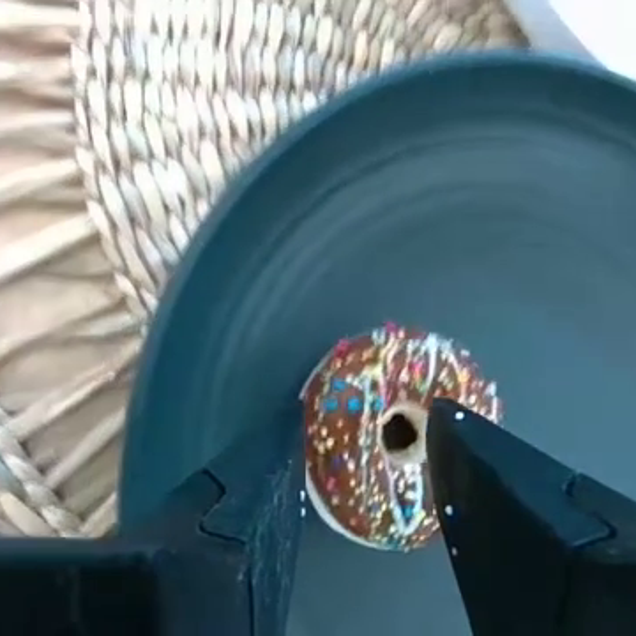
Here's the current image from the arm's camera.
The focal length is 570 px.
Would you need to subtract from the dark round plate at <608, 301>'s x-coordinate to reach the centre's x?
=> yes
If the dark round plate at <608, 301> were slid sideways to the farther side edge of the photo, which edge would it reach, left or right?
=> left
